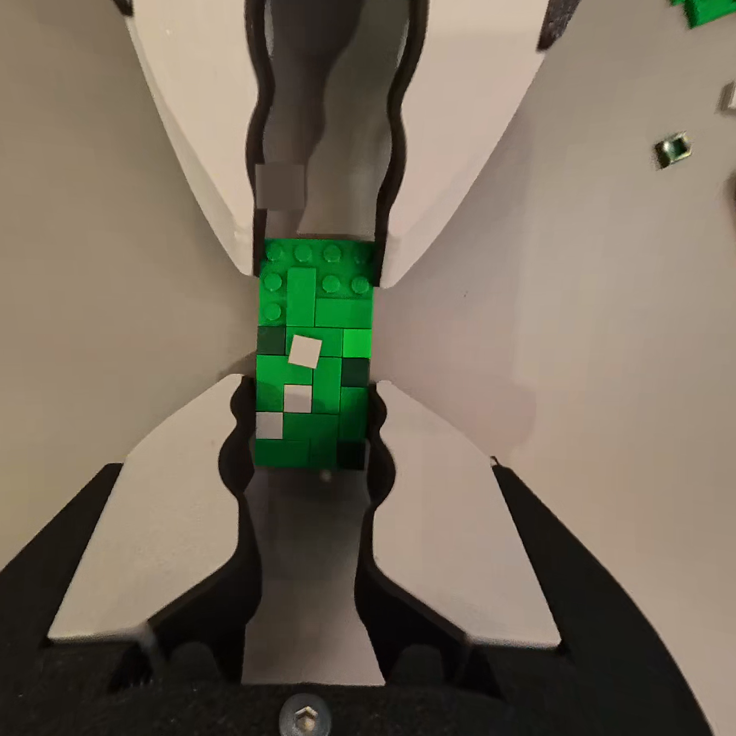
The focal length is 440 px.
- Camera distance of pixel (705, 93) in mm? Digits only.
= 166
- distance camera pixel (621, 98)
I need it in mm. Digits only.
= 161
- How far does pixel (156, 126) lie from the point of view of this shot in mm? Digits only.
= 138
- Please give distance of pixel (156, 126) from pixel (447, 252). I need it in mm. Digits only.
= 99
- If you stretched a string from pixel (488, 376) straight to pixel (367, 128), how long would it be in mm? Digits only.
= 88
